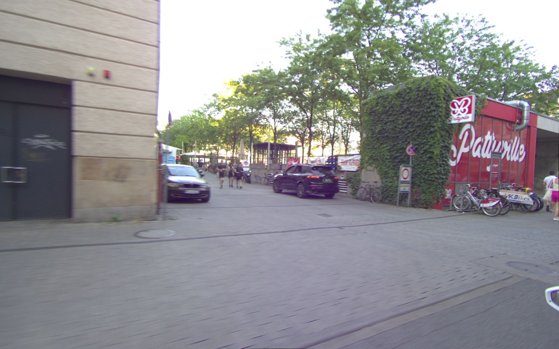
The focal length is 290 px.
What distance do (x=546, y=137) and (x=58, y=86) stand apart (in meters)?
30.8

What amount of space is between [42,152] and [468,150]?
15.9 meters

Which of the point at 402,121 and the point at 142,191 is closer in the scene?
the point at 142,191

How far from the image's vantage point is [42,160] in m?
6.62

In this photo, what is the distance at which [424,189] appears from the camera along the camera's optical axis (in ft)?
39.4

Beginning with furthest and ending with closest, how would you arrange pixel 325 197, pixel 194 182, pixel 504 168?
pixel 504 168 → pixel 325 197 → pixel 194 182

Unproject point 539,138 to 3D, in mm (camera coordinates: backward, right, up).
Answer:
(-23188, 20851, 2926)

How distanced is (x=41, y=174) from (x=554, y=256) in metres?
11.2

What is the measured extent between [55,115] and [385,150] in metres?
12.4

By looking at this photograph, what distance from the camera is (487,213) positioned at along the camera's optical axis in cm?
1127

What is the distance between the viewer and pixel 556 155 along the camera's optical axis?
2229 centimetres

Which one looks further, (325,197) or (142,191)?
(325,197)

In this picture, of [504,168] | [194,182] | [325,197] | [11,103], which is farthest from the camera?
[504,168]

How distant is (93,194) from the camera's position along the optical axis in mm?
6545

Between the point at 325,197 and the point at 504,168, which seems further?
the point at 504,168

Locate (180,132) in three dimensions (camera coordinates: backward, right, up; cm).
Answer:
(-6684, -2349, 989)

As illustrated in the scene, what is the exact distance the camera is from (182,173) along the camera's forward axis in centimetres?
1270

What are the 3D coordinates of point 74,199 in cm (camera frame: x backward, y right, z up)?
(-637, -460, -50)

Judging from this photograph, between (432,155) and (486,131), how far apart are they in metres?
5.12

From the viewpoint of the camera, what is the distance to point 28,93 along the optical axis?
6428 millimetres

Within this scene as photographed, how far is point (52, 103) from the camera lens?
21.9 ft

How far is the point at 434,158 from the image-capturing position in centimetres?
1167

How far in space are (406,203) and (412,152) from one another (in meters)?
2.17
